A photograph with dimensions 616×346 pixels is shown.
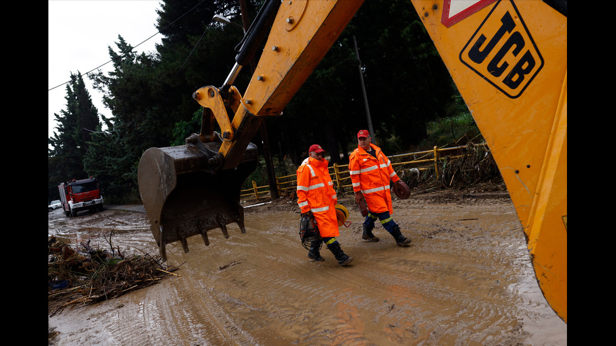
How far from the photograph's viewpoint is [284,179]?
16.0 m

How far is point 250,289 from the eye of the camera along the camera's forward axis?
4.82 metres

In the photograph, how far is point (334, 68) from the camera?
15484mm

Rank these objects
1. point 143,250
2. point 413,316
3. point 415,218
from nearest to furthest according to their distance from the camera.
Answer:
1. point 413,316
2. point 415,218
3. point 143,250

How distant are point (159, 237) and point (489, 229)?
4893 millimetres

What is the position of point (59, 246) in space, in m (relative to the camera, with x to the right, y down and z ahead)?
(-5.53, 1.63, 7.84)

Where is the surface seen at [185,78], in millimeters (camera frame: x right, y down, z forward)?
(-6230, -4837, 17984)

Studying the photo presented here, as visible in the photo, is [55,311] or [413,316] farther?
[55,311]

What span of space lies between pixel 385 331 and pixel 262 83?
8.15 feet

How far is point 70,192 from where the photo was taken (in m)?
24.3

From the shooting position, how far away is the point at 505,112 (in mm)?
1578

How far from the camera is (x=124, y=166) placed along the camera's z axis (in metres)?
26.6

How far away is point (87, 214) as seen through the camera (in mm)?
25000

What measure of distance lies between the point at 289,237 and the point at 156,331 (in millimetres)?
3944

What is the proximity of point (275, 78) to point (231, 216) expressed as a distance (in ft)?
7.46

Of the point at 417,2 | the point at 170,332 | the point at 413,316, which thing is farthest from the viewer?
the point at 170,332

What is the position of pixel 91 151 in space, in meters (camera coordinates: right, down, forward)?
(-19.34, -1.96, 31.52)

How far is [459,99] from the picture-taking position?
22.6 m

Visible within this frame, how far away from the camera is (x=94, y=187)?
82.8 ft

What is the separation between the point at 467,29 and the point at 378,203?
4113mm

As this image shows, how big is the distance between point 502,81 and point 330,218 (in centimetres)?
386

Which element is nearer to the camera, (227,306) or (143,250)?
(227,306)

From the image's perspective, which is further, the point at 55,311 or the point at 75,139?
the point at 75,139
